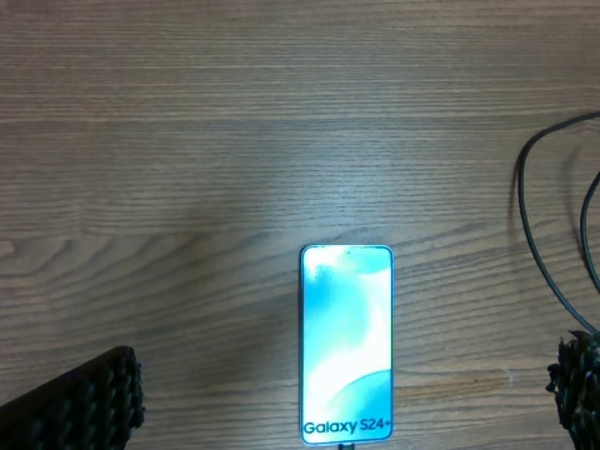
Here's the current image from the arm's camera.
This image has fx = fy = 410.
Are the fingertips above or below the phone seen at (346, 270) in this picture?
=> Below
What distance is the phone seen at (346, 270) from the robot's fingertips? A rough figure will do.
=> About 23 cm
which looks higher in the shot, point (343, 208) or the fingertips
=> Point (343, 208)
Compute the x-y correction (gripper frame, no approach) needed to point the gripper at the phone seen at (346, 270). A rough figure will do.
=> Right: 1 cm, then down: 10 cm
